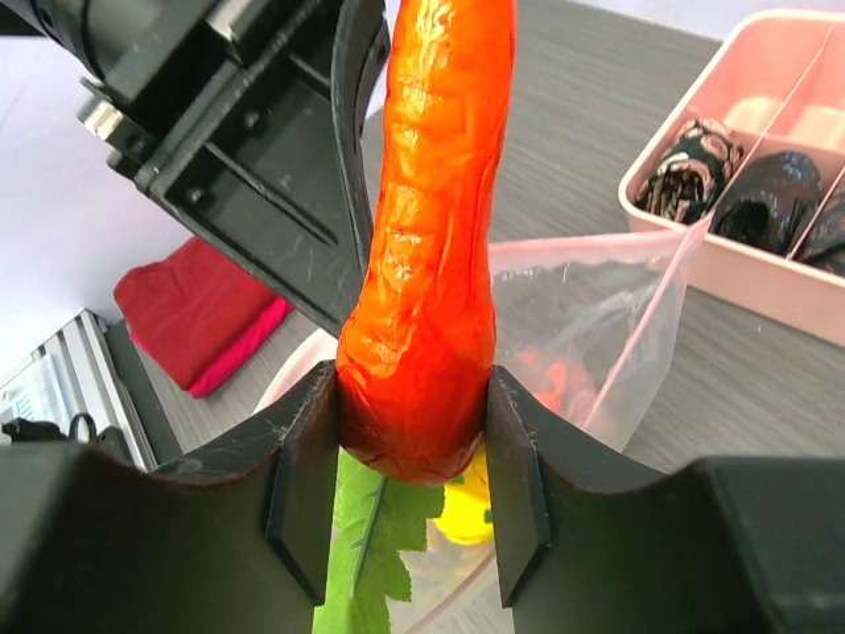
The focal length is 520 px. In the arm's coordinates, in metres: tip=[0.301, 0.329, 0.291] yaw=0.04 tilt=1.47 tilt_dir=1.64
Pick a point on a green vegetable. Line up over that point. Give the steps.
Green vegetable: at (383, 514)
Spot straight below the gripper: (414, 378)
Offset right in the image ≈ -0.014 m
Offset up in the image ≈ -0.033 m
Image right, in the arm's axes = (cos(yaw), sin(yaw)) = (cos(0.04), sin(0.04)) = (0.999, 0.040)
Image up, in the arm's axes = (-sin(yaw), cos(yaw)) = (-0.040, 0.999)
Move = offset right * image right + offset up * image up = -0.014 * (0.999, 0.040) + (-0.033) * (-0.040, 0.999) = (-0.013, -0.034) m
Goal = tip + move = (0.301, 0.329) + (-0.013, -0.034) = (0.288, 0.295) m
Distance to move = sqrt((-0.013)^2 + (-0.034)^2) = 0.036 m
Lined up before the move (within 0.02 m)? 0.036 >= 0.02, so no
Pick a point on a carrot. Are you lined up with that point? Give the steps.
Carrot: at (417, 337)
Spot straight below the gripper: (414, 378)
Offset right in the image ≈ 0.012 m
Offset up in the image ≈ -0.006 m (measured parallel to the ground, though from here the point appears above the landing spot)
Image right, in the arm's axes = (cos(yaw), sin(yaw)) = (cos(0.04), sin(0.04)) = (0.999, 0.040)
Image up, in the arm's axes = (-sin(yaw), cos(yaw)) = (-0.040, 0.999)
Move = offset right * image right + offset up * image up = 0.012 * (0.999, 0.040) + (-0.006) * (-0.040, 0.999) = (0.012, -0.006) m
Goal = tip + move = (0.301, 0.329) + (0.012, -0.006) = (0.313, 0.323) m
Distance to move = sqrt(0.012^2 + (-0.006)^2) = 0.013 m
Lined up (within 0.02 m)? 0.013 < 0.02, so yes
